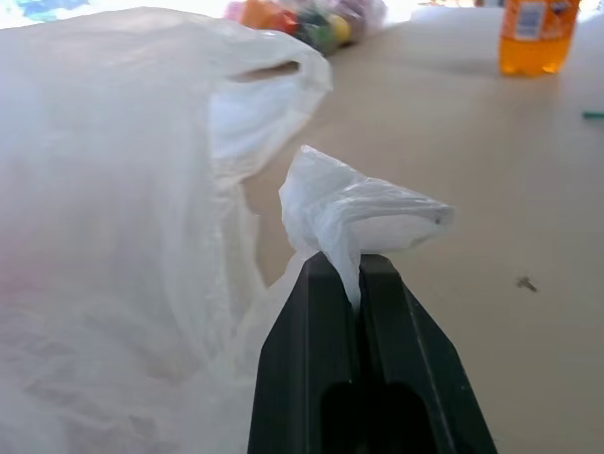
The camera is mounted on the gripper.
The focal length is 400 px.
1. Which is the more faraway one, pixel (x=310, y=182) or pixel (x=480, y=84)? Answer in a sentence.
Measured from the camera, the farther of pixel (x=310, y=182) and pixel (x=480, y=84) is pixel (x=480, y=84).
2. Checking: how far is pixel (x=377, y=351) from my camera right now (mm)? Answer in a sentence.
Along the camera's viewing axis, pixel (x=377, y=351) is 62 millimeters out.
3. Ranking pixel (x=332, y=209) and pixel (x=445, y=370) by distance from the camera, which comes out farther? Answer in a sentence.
Comparing pixel (x=332, y=209) with pixel (x=445, y=370), the object at greater depth is pixel (x=332, y=209).
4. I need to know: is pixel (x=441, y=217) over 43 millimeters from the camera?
Yes
